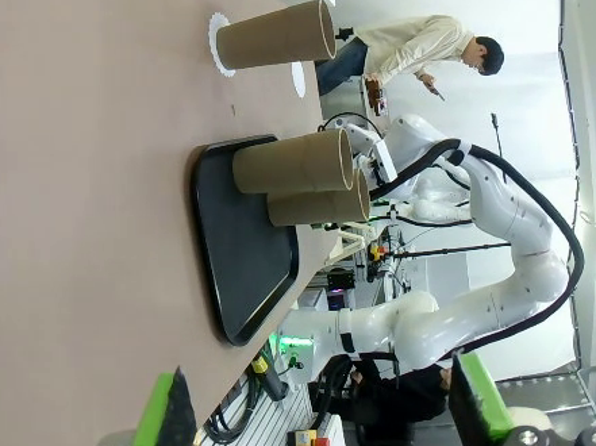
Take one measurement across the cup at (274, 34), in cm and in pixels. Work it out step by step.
Real size ≈ 7.0 cm
Edges: (272, 12), (277, 62)
Apparent size = √((277 − 272)² + (62 − 12)²) = 50 px
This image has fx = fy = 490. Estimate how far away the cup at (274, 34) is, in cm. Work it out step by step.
Distance from the camera = focal length × real size ÷ apparent size = 490 × 7.0 ÷ 50 = 68.6 cm
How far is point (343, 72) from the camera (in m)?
2.78
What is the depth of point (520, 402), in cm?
385.1
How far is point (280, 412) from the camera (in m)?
1.12
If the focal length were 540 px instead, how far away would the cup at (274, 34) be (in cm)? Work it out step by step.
Distance from the camera = focal length × real size ÷ apparent size = 540 × 7.0 ÷ 50 = 75.6 cm
